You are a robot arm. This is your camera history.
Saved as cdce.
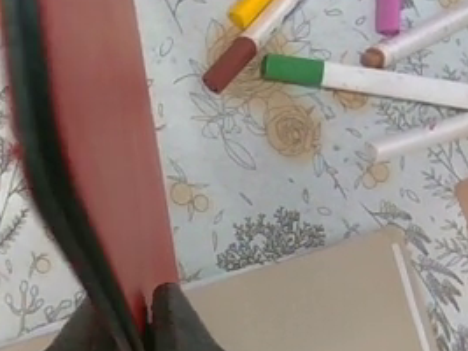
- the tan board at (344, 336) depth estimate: 38.2 centimetres
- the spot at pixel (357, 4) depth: 42.0 centimetres
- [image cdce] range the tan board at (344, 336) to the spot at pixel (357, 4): 17.5 centimetres
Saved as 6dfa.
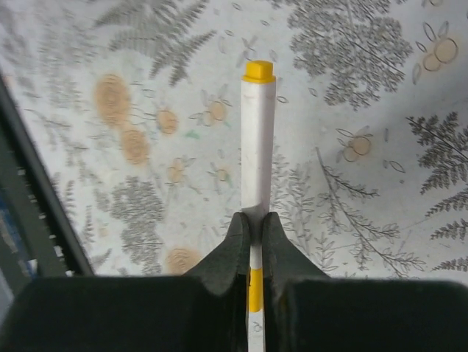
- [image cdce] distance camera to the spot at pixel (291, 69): 39.2 centimetres
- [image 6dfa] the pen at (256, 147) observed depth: 12.6 centimetres
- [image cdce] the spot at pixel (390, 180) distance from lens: 41.0 centimetres
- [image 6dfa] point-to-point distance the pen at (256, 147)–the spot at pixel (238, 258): 5.0 centimetres
